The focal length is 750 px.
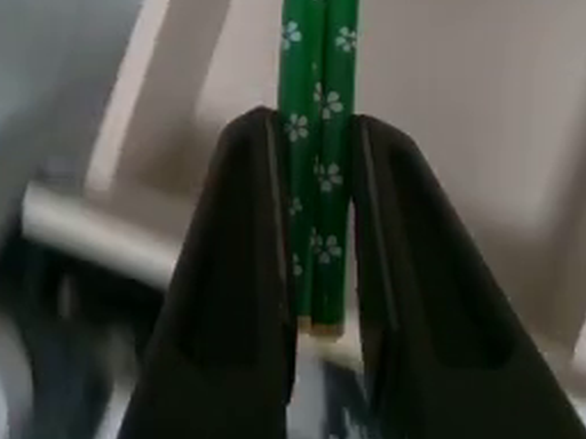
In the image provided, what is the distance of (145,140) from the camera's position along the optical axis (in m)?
0.558

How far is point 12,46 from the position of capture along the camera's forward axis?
104.1cm

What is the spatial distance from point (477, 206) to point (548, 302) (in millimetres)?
92

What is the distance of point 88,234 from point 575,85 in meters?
0.398

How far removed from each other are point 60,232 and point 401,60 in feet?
1.046

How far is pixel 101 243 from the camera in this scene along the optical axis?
0.466 m

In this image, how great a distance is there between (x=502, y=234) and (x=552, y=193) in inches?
2.03

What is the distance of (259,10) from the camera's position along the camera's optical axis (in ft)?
2.089

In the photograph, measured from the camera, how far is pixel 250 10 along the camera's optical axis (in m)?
0.637

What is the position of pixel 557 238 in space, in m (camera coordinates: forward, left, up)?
(0.611, -0.211, -0.014)

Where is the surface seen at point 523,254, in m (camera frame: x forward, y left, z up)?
(0.614, -0.185, -0.027)

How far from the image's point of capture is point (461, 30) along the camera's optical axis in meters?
0.615

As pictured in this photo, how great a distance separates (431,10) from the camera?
61.8 cm

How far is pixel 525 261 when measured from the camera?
61.4 cm

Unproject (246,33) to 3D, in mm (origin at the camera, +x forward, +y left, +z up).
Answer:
(638, 41, 163)

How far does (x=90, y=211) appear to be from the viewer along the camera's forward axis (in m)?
0.476
